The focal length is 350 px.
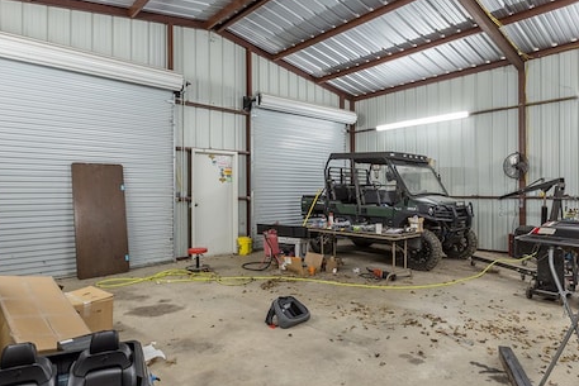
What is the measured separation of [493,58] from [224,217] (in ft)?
20.9

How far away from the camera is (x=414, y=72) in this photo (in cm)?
782

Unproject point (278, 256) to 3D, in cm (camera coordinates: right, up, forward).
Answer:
(-17, -106, 597)

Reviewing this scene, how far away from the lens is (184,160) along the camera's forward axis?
276 inches

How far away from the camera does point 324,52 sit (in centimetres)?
769

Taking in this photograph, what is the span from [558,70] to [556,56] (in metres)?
0.27

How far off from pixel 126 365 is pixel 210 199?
6.04 m

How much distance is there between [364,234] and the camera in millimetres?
5675

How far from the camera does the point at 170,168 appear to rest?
22.1 feet

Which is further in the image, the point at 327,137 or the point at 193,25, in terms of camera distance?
the point at 327,137

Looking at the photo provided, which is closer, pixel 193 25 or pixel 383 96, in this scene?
pixel 193 25

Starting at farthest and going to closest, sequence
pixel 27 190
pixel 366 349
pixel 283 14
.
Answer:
pixel 283 14 > pixel 27 190 > pixel 366 349

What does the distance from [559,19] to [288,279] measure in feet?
19.9

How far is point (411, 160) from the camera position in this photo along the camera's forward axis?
6.36 metres

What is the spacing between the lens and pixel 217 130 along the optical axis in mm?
7449

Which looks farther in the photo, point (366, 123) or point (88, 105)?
point (366, 123)

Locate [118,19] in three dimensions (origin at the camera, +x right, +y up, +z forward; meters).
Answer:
(-2.90, 2.98, 6.32)

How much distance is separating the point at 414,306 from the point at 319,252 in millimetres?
3190

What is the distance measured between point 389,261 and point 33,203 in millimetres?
5730

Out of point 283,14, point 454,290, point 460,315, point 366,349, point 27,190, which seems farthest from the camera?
point 283,14

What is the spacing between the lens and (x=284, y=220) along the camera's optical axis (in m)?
8.41

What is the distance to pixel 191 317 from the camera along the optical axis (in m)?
3.74

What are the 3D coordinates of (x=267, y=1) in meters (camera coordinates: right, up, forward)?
(-0.35, 3.31, 6.18)
